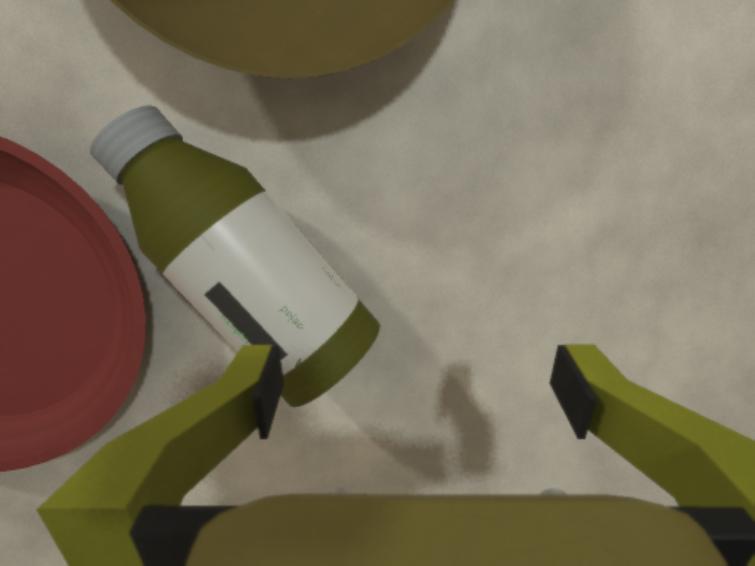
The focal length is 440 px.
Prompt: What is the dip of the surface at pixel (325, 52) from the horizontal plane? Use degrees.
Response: 44

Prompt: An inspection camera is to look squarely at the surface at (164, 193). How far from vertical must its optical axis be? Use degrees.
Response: 29

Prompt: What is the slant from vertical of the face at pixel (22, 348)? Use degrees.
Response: 90

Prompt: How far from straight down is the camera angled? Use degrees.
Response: 12

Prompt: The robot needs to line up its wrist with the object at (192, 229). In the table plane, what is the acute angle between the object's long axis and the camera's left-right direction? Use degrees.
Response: 51

